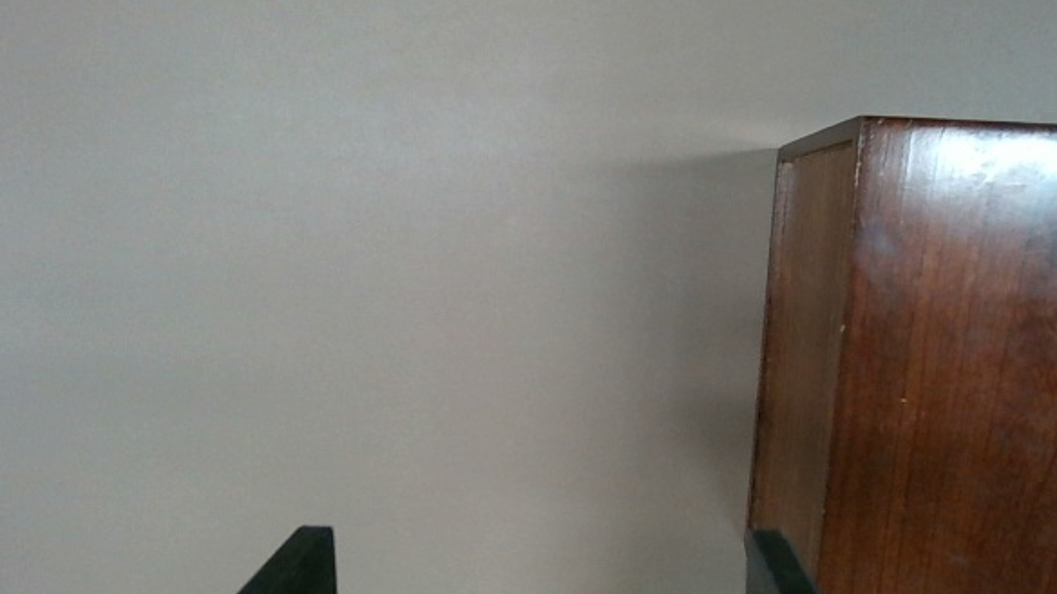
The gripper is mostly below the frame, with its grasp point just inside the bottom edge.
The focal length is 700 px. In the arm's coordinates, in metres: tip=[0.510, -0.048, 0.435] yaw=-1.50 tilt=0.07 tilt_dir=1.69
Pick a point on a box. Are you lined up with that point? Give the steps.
Box: pixel (976, 404)
Where the gripper would land: (607, 326)
Offset right in the image: about 0.208 m
Offset up in the image: about -0.018 m
Image right, in the arm's axes = (cos(yaw), sin(yaw)) = (cos(-1.50), sin(-1.50)) = (0.071, -0.997)
Image up, in the arm's axes = (-sin(yaw), cos(yaw)) = (0.997, 0.071)
Move = offset right * image right + offset up * image up = 0.208 * (0.071, -0.997) + (-0.018) * (0.997, 0.071) = (-0.003, -0.209) m
New position = tip + move = (0.510, -0.048) + (-0.003, -0.209) = (0.507, -0.257) m
Distance to move = sqrt((-0.003)^2 + (-0.209)^2) = 0.209 m
Lined up (within 0.02 m)? 0.209 >= 0.02, so no
